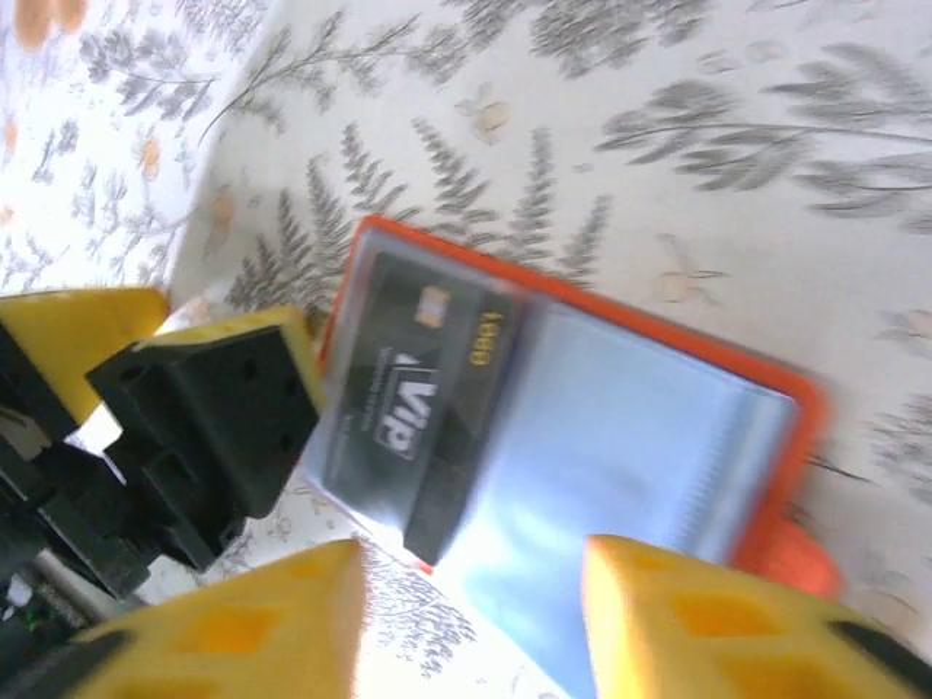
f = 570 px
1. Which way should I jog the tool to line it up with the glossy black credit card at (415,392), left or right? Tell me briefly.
Left, judging by the image.
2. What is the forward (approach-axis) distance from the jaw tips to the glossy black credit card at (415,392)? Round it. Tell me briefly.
About 8 cm.
